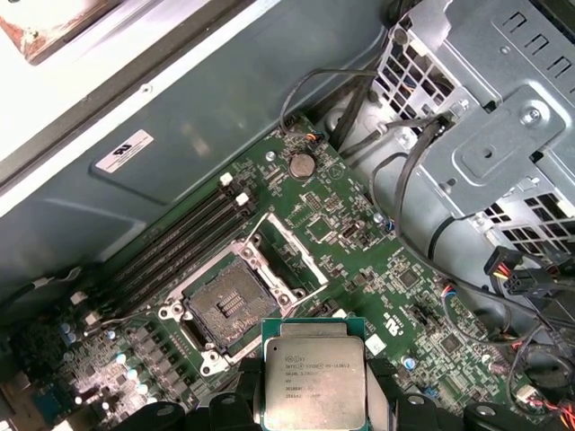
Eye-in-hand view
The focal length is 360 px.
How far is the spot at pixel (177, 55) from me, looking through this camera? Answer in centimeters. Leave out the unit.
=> 14.9
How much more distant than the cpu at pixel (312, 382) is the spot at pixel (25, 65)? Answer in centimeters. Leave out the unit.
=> 19.3
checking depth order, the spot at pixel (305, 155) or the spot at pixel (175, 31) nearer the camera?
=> spot at pixel (175, 31)
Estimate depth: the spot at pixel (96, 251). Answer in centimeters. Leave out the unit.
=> 27.6
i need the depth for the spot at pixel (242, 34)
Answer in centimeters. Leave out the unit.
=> 15.7
